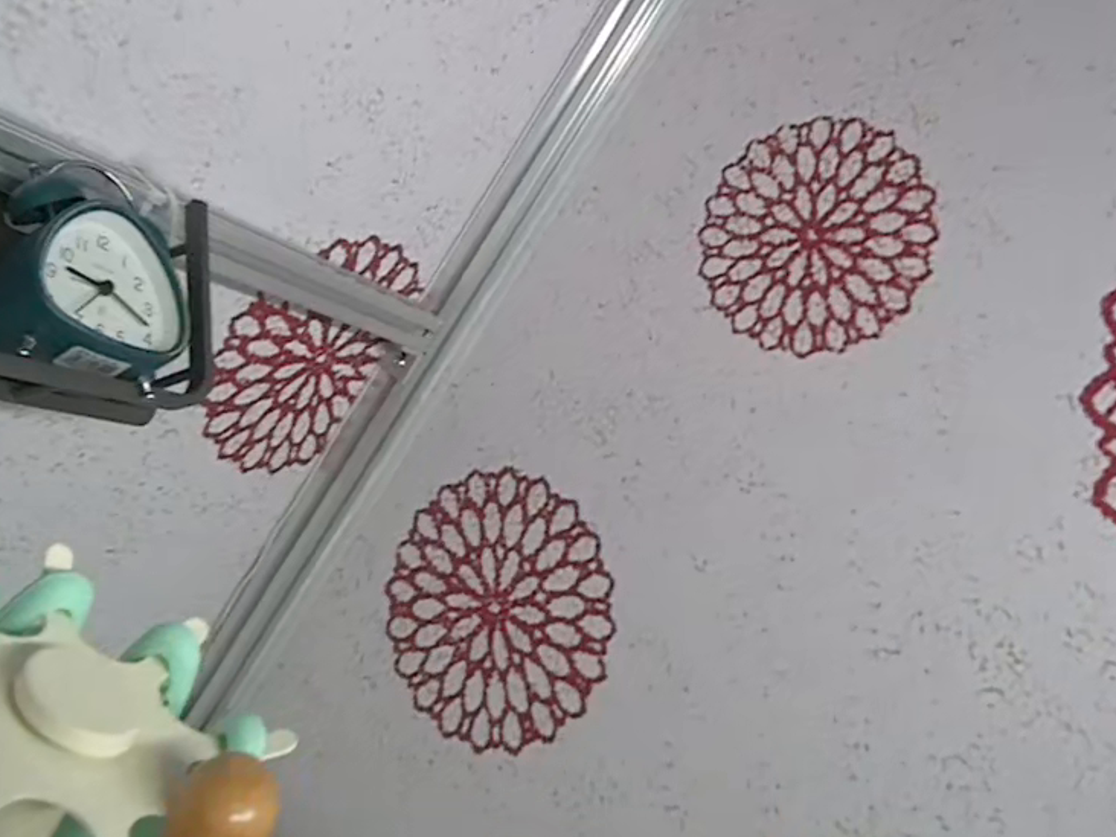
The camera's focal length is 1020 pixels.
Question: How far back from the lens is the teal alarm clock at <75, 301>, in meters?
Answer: 0.477 meters.

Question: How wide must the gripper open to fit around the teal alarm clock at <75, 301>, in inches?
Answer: 3.4 inches.

